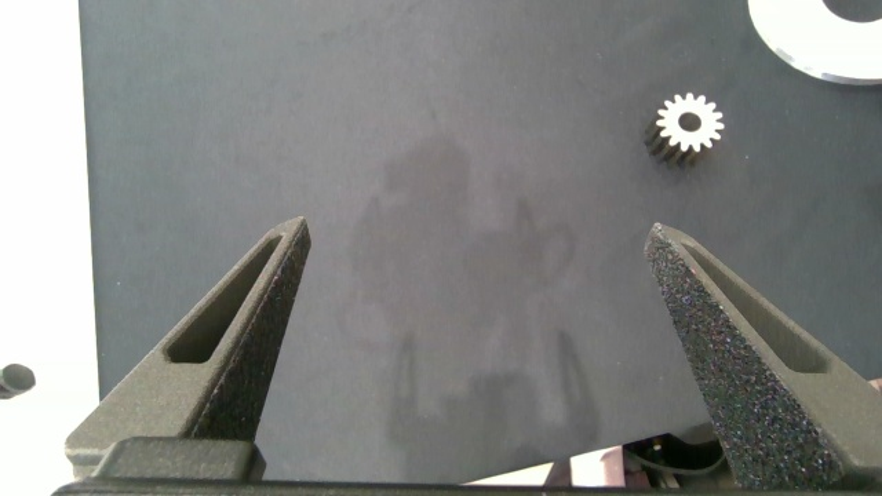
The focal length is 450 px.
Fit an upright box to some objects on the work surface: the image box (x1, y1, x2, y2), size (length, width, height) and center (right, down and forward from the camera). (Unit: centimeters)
- small metal gear: [645, 92, 724, 164]; [4.5, 3.8, 2.7]; [16.4, -7.8, 30.5] cm

